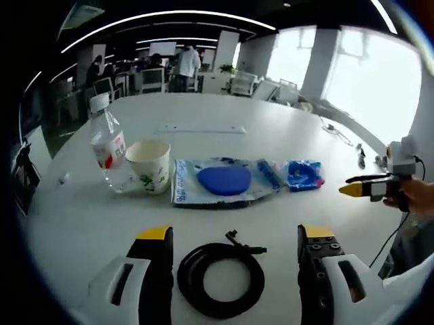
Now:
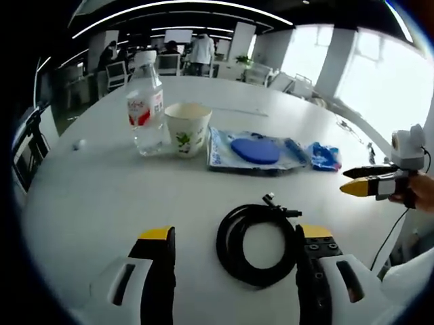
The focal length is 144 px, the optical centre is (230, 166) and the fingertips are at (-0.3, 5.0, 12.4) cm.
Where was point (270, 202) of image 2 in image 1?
[233, 239]
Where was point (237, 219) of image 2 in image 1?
[198, 257]
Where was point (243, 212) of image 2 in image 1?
[204, 251]
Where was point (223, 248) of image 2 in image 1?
[186, 285]
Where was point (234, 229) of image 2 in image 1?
[196, 266]
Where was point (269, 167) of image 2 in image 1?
[235, 199]
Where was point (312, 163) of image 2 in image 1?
[288, 185]
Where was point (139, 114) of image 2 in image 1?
[103, 159]
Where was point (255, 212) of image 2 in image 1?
[216, 250]
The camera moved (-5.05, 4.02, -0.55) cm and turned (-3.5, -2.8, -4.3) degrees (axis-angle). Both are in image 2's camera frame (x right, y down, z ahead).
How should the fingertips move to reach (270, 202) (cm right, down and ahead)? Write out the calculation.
In image 1: (233, 239)
Lens distortion: too large to triangulate
Estimated depth ~ 19.5 cm
Right of the camera ~ 5.7 cm
Down from the camera ~ 5.1 cm
Offset = (right, down, depth) - fingertips = (5.7, 5.1, 19.5) - (-0.3, 5.0, 12.4) = (6.0, 0.1, 7.1) cm
Would the fingertips close on that exact spot? no
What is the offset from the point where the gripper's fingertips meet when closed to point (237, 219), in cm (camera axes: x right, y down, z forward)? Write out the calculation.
In image 1: (198, 257)
Lens distortion: too large to triangulate
Estimated depth ~ 17.2 cm
Right of the camera ~ 0.8 cm
Down from the camera ~ 6.5 cm
Offset = (right, down, depth) - fingertips = (0.8, 6.5, 17.2) - (-0.3, 5.0, 12.4) = (1.1, 1.5, 4.8) cm
Would the fingertips close on that exact spot? no
